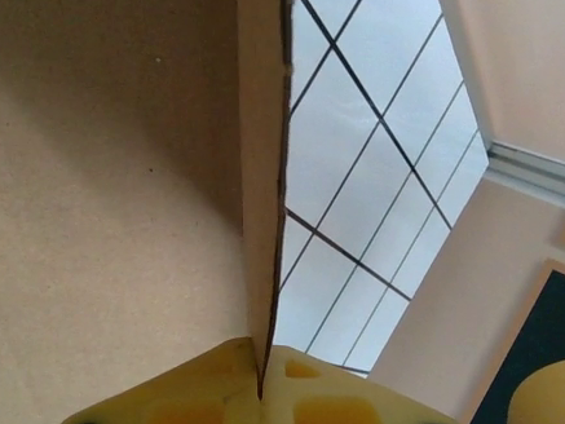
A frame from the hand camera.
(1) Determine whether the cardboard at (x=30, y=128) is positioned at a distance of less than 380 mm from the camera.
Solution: Yes.
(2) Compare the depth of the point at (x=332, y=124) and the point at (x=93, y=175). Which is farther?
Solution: point at (x=332, y=124)
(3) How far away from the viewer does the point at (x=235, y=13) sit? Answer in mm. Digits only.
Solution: 239
